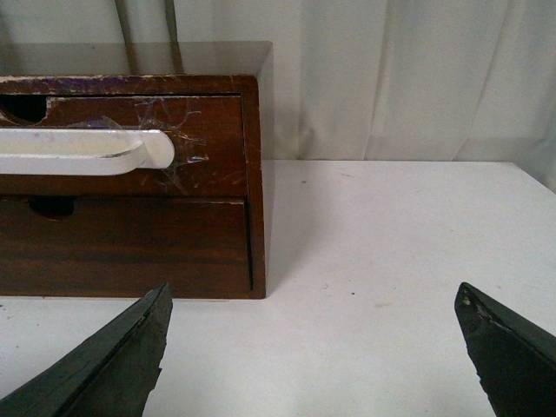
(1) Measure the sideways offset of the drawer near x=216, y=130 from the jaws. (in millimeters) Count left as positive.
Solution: 54
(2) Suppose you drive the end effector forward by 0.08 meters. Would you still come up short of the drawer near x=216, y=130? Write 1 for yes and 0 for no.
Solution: 1
